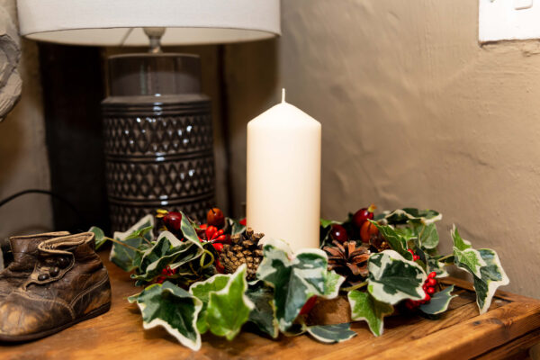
1. I'm about to grab the dark ceramic lamp base @ (x=157, y=137). How wide is it? [inches] No need to be exact. Digits only.
5
2. Tell me if the pine cone @ (x=242, y=253) would slide into a 1 inch opening without touching the sides. Reply YES or NO.
NO
3. Am I right that the white pillar candle @ (x=284, y=175) is wider than 1.3 inches? Reply YES or NO.
YES
4. What distance separates the dark ceramic lamp base @ (x=157, y=137) from the christmas table centrepiece @ (x=300, y=278)? [inches] No need to be exact. Digits only.
13
5. How long is the christmas table centrepiece @ (x=300, y=278), as best you can tell? [inches] No need to be exact. Digits only.
14
6. Before I go further, how long is the white pillar candle @ (x=284, y=175)? [inches] No need to be exact. Digits only.
6
7. Distance from camera: which is greater, the red berry cluster @ (x=427, y=290) or the dark ceramic lamp base @ (x=157, y=137)?
dark ceramic lamp base
